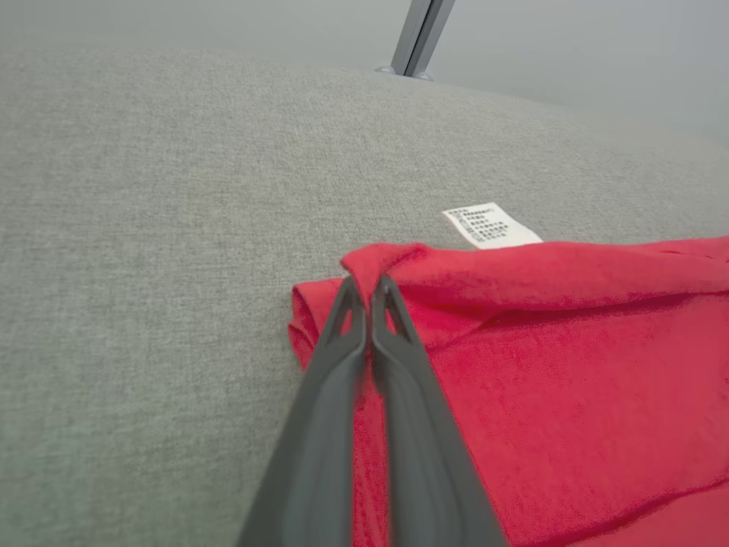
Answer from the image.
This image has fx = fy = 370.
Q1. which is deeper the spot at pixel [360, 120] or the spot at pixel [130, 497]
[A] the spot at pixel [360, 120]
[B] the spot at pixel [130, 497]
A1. A

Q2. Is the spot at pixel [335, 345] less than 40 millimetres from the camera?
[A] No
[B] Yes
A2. A

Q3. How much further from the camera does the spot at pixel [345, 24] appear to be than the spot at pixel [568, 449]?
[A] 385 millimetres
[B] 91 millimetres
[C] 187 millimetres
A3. A

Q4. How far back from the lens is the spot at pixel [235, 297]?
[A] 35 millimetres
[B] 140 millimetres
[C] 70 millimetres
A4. B

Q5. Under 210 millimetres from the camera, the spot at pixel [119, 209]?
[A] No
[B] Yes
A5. B

